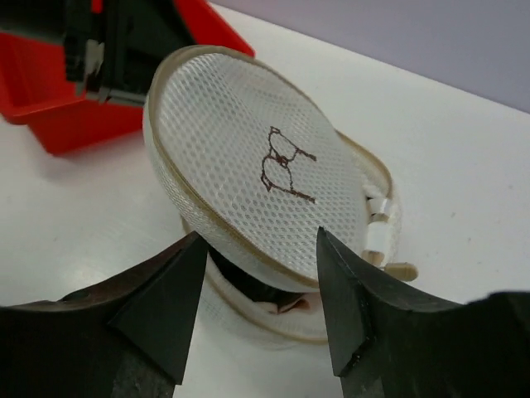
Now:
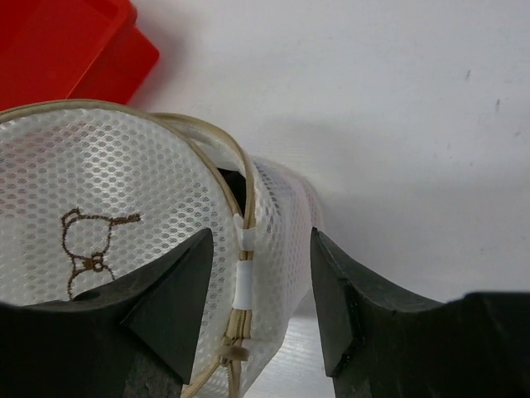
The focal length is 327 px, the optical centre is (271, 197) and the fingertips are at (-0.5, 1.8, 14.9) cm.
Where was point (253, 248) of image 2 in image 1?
[389, 215]
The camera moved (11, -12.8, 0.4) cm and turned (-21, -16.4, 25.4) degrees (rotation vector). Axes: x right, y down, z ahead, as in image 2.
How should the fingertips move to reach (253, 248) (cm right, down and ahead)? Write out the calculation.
In image 1: (389, 215)
Lens distortion: small
Without the rotation = (389, 215) rotated by (21, 16.4, -25.4) degrees = (490, -6)
Shift in y = -6 - 248 = -254 px
Pixels from centre = -6 - 197 = -203 px
Depth = (focal length * move down - pixels from centre * move ahead) / shift = (327 * (-12.8) - (-203) * 0.4) / (-254) = (-4185.6 - (-81.2)) / (-254) = -4104.4 / (-254) = 16.2 cm
Right of the camera = (x - centre x) * depth / focal length = (253 - 271) * 16.2 / 327 = -0.9 cm
Down from the camera = (y - centre y) * depth / focal length = (248 - 197) * 16.2 / 327 = 2.5 cm
From the fingertips = (right, down, depth) - fingertips = (-0.9, 2.5, 16.2) - (-0.5, 1.8, 14.9) = (-0.4, 0.7, 1.3) cm
Would the fingertips close on that exact spot? maybe
